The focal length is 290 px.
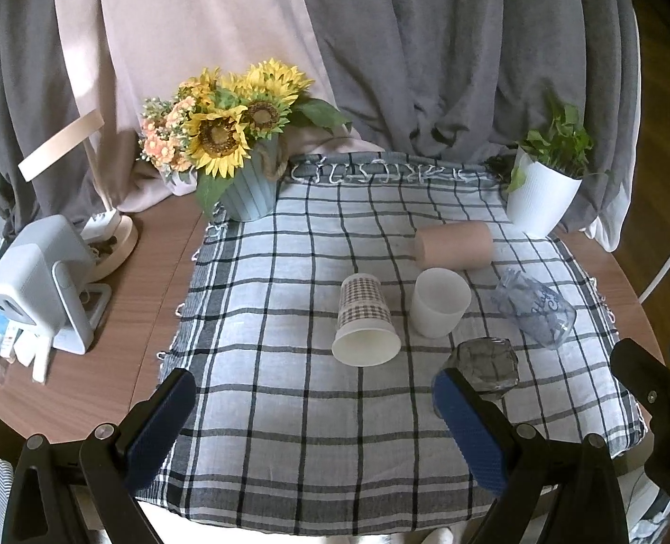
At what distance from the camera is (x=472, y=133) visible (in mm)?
479

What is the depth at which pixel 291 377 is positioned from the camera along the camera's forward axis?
12.28 inches

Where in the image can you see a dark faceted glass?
[484,367]

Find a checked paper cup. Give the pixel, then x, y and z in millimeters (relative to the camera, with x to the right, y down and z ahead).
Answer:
(364,319), at (30, 47, 287)

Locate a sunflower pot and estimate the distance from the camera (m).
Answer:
[243,194], 0.451 m

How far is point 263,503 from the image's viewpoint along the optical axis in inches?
8.44

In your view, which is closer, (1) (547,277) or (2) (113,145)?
(1) (547,277)

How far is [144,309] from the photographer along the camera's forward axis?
0.381 meters

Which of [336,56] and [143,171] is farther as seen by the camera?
[143,171]

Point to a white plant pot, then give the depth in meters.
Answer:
[539, 201], 0.420 meters

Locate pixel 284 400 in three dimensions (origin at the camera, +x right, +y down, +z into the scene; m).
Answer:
(-0.054, 0.140, 0.293)

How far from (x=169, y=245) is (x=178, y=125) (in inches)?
10.19

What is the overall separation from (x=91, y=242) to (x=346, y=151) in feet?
1.844

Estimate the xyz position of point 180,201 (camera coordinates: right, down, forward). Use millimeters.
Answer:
(-347, -166, 582)

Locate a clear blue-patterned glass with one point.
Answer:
(535, 307)

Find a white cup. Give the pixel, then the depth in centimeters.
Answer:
[439, 302], 30.5 centimeters

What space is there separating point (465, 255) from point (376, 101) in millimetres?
340

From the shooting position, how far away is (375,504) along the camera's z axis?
215 mm

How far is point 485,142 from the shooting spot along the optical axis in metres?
0.565

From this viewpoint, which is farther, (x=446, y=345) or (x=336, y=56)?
(x=336, y=56)

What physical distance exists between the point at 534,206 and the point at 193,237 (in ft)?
2.076

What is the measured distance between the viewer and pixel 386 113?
499 mm

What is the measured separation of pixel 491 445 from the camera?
61 millimetres
